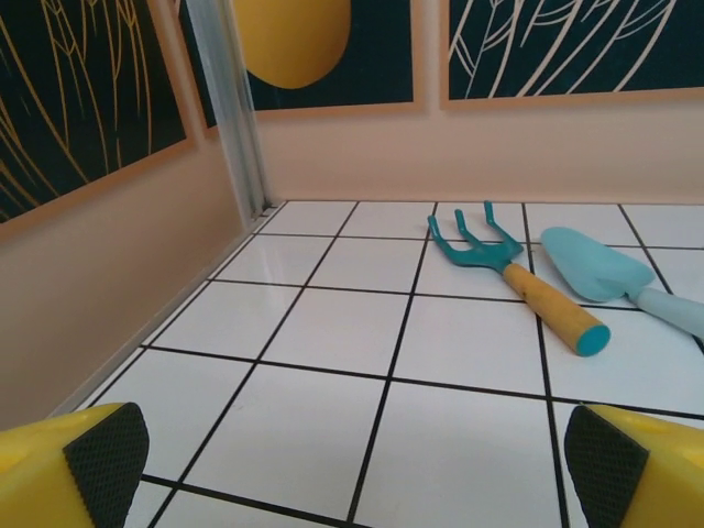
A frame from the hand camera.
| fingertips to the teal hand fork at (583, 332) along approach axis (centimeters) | 16.3 |
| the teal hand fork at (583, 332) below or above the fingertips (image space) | above |
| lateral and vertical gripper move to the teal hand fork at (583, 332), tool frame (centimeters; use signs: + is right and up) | (+14.8, -9.0) |
